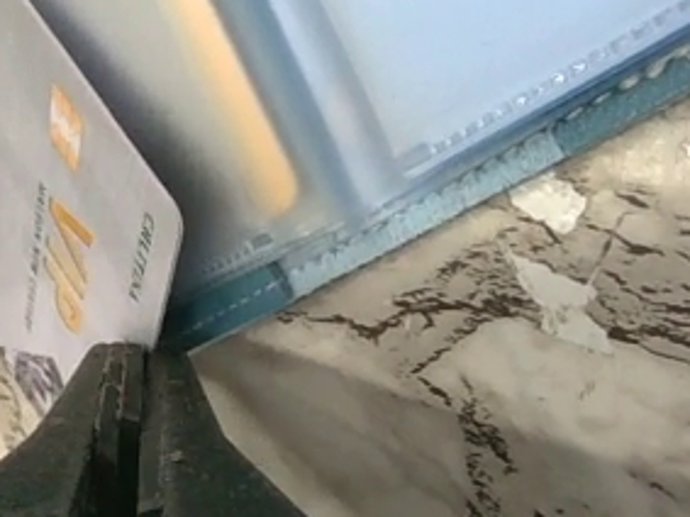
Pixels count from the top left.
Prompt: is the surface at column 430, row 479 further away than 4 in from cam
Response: Yes.

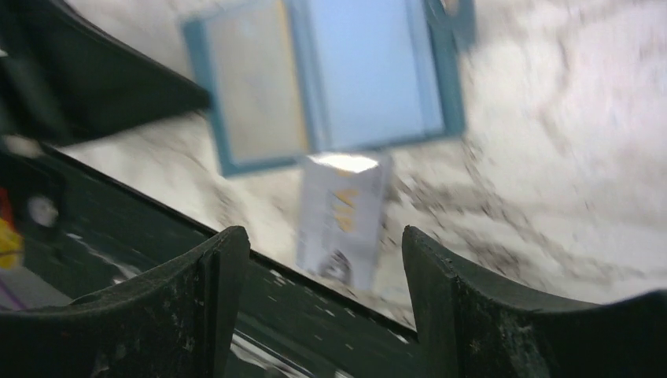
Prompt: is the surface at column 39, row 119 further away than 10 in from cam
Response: No.

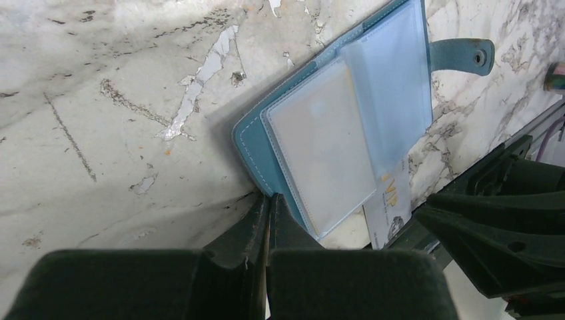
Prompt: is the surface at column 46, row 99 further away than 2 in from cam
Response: Yes.

